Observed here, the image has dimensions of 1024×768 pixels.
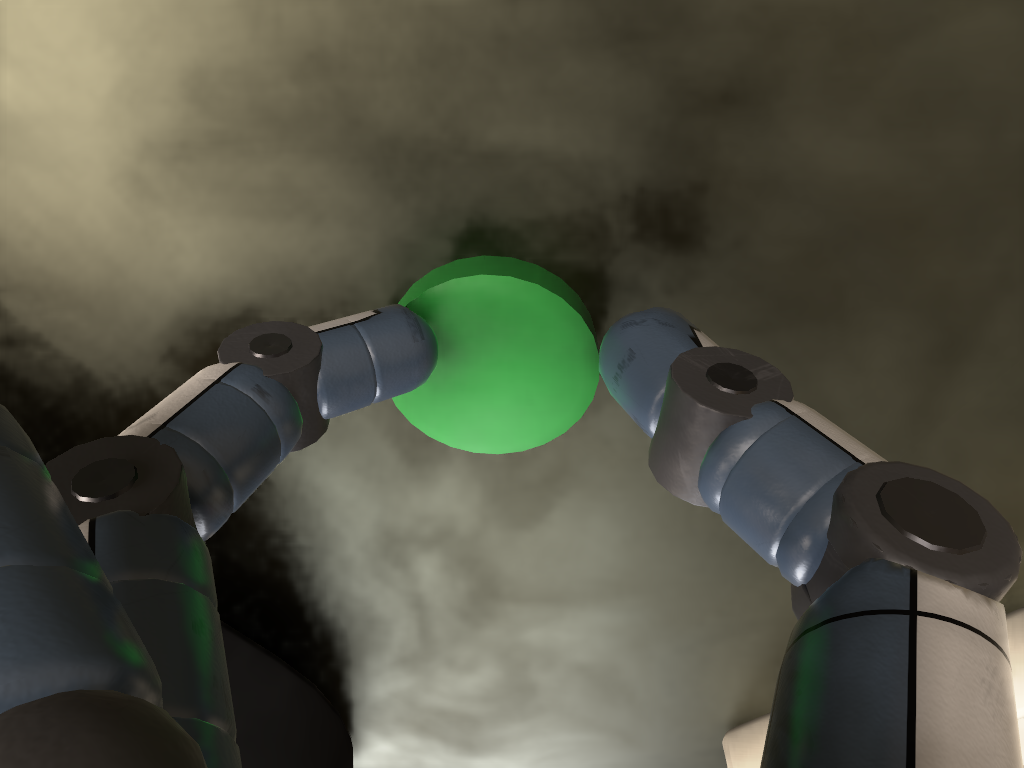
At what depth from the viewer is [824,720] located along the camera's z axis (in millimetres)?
69

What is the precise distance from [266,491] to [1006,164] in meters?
0.169

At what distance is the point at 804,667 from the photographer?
76 mm

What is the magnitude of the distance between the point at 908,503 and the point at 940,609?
0.055 feet

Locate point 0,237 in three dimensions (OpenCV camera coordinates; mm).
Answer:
(-99, -28, 136)

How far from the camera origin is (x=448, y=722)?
9.35 inches

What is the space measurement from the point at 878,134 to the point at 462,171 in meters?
0.072

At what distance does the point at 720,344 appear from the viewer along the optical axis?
0.147 m

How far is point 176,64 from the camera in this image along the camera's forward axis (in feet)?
0.384

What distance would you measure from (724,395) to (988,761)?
0.184 ft

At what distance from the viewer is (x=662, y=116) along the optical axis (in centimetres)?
12.0

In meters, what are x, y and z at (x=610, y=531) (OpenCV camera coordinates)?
(0.025, 0.038, 0.181)

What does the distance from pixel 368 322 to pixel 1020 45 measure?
115mm

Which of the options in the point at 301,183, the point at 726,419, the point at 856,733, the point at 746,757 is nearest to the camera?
the point at 856,733

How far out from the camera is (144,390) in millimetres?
157

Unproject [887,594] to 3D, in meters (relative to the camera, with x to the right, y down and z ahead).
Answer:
(0.042, 0.023, 0.078)

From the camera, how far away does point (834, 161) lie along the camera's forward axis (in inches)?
4.89

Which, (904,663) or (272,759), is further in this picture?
(272,759)

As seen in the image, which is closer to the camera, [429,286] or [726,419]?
[726,419]

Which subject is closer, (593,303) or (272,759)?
(593,303)

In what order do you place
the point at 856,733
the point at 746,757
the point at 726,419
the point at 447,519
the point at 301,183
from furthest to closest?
the point at 746,757, the point at 447,519, the point at 301,183, the point at 726,419, the point at 856,733

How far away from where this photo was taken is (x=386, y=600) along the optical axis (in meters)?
0.200

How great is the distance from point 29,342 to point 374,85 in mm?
95
